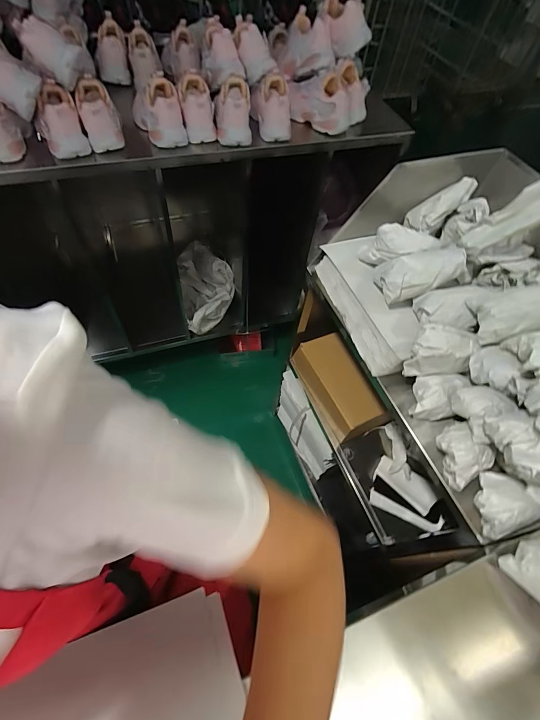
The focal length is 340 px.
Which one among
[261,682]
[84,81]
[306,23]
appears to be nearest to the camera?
[261,682]

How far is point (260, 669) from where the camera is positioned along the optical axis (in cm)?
21.2

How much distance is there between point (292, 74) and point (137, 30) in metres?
0.415

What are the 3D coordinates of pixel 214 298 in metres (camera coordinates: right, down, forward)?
(-0.207, -0.219, 1.259)

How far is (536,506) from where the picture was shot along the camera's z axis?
1.582 feet

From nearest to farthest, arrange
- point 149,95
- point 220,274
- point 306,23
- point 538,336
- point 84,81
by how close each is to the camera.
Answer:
1. point 538,336
2. point 84,81
3. point 149,95
4. point 306,23
5. point 220,274

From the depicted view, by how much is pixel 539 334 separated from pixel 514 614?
1.228 feet

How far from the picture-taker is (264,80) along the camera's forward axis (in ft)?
2.797

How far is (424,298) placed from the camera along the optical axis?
2.059 ft

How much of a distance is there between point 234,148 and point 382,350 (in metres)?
0.599

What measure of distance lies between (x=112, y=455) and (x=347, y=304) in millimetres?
618

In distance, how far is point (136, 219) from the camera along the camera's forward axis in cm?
173.3

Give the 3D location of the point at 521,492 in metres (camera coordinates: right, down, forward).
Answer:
(0.366, 0.195, 0.492)

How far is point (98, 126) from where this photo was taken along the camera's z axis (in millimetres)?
735

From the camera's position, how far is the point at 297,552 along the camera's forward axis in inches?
9.75

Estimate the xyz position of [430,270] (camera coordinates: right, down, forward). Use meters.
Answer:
(0.276, -0.151, 0.609)

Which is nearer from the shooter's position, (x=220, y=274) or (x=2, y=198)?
(x=2, y=198)

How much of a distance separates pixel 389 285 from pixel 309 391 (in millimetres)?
441

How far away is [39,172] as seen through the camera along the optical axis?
0.715 metres

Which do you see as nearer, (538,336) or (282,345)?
(538,336)

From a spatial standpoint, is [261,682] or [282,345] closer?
[261,682]

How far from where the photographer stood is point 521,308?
530mm

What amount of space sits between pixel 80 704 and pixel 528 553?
1.659 feet
